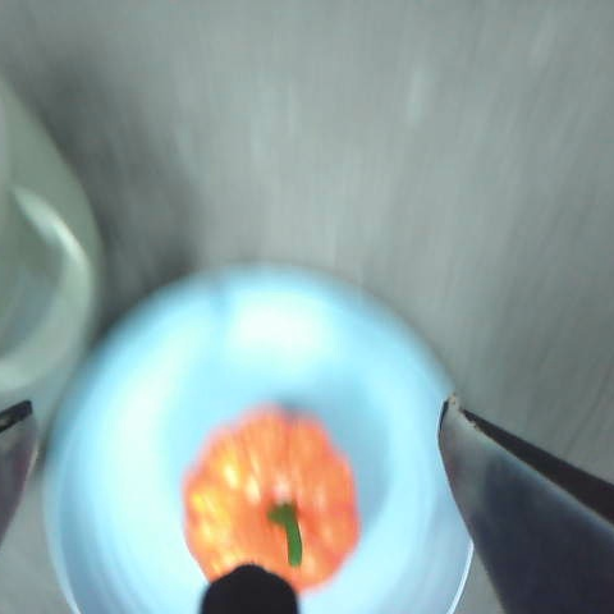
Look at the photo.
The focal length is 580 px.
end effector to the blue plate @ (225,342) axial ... 6.6 inches
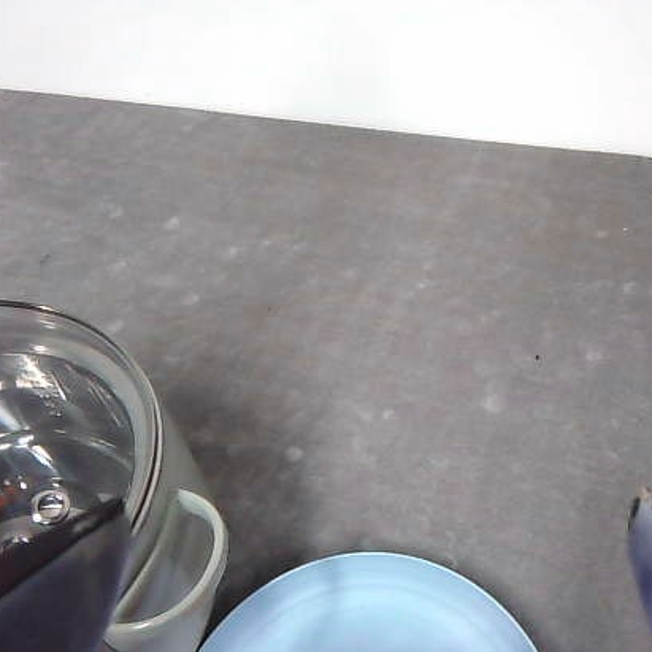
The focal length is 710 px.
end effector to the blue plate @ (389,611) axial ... 8.6 inches
